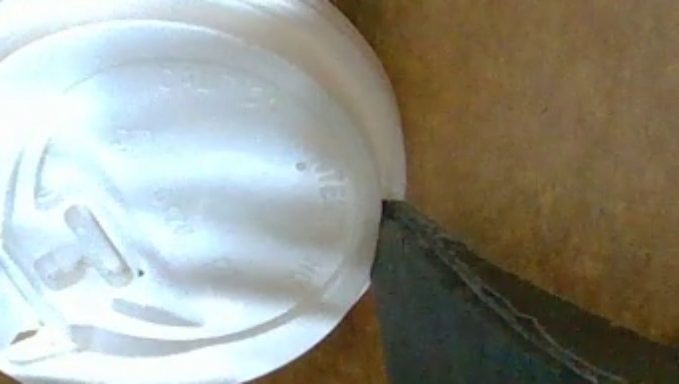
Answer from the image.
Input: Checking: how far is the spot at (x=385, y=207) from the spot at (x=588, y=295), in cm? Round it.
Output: ~3cm
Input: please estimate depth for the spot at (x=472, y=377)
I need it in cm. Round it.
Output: The depth is 10cm.
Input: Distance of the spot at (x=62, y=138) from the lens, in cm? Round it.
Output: That's 13cm.
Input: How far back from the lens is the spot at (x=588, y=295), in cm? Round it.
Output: Approximately 13cm.
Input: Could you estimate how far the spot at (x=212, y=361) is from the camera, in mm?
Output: About 157mm from the camera.
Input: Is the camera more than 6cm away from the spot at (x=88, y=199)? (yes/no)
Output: Yes.
